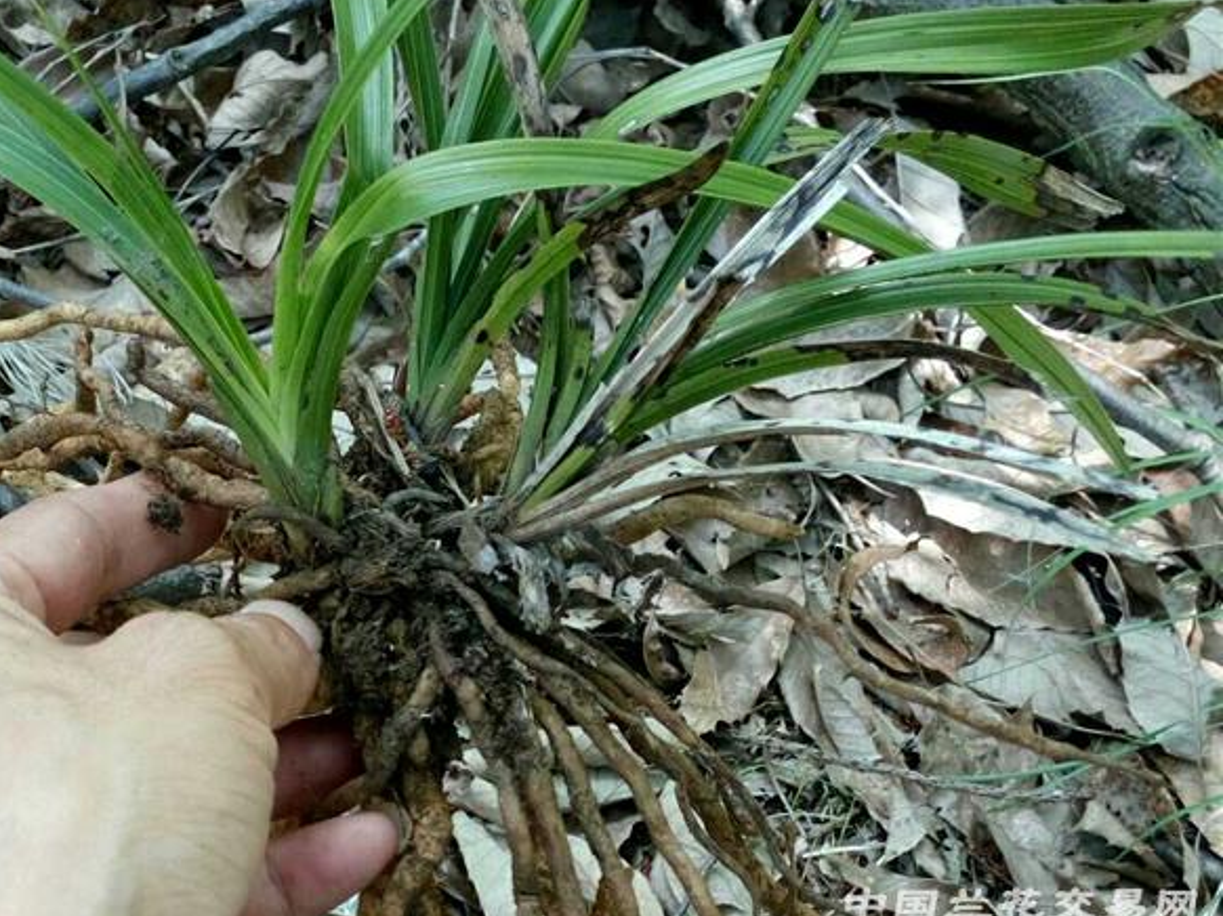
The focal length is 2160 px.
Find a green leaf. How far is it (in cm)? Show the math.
Position in the image: (923, 51)
Endpoints: (591, 131), (1192, 9)
Size in pixels = √((1192 - 591)² + (131 - 9)²) = 613 px
True size ≈ 11.8 cm
Distance from the camera = focal length · true size / size in pixels = 2160 · 11.8 / 613 = 41.6 cm
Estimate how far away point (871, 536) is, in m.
0.590
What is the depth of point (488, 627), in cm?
43.3
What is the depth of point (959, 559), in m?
0.587
